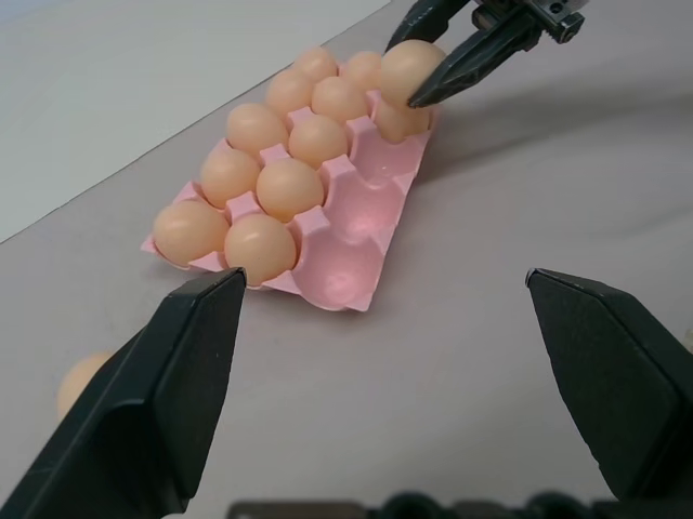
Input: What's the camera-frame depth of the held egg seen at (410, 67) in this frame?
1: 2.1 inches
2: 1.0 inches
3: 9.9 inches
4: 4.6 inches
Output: 3
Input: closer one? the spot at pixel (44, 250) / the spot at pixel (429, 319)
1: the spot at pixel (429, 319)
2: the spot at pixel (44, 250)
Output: 1
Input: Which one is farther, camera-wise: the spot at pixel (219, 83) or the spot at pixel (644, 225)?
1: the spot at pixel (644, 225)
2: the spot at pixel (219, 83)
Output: 2
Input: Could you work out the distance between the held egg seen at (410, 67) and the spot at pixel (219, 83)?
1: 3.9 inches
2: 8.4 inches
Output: 2
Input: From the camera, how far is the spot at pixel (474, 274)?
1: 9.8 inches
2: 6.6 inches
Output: 1
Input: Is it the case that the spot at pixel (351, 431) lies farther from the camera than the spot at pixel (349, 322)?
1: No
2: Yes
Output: 1
